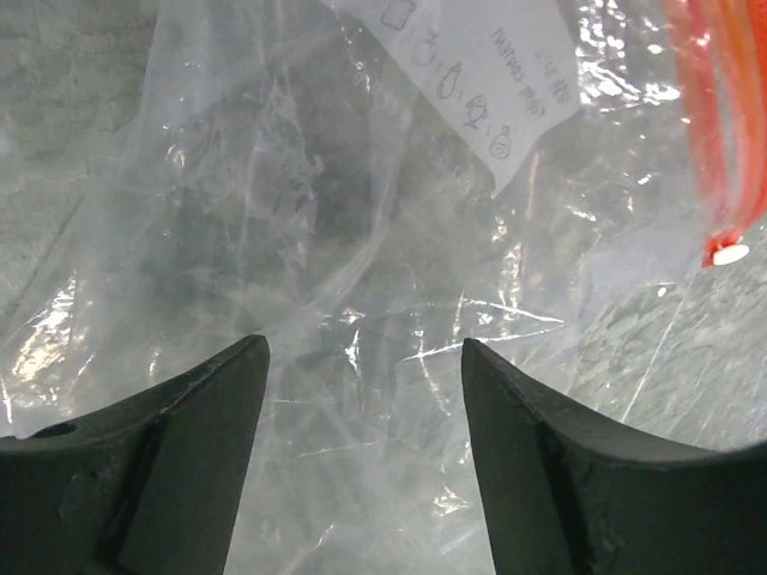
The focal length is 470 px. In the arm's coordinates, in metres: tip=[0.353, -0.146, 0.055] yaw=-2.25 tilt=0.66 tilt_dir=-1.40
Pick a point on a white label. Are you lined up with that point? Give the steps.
White label: at (491, 62)
Where the gripper would land if lowered vertically: (332, 296)
Offset right in the image: about 0.068 m
Offset up in the image: about 0.087 m
Image right, in the arm's axes = (cos(yaw), sin(yaw)) = (cos(-2.25), sin(-2.25)) = (-0.628, -0.778)
Image up, in the arm's axes = (-sin(yaw), cos(yaw)) = (0.778, -0.628)
Move = offset right * image right + offset up * image up = 0.068 * (-0.628, -0.778) + 0.087 * (0.778, -0.628) = (0.025, -0.108) m
Goal = tip + move = (0.353, -0.146) + (0.025, -0.108) = (0.378, -0.254) m
Length of the move = sqrt(0.025^2 + (-0.108)^2) = 0.111 m
Lined up (within 0.02 m)? 0.111 >= 0.02, so no
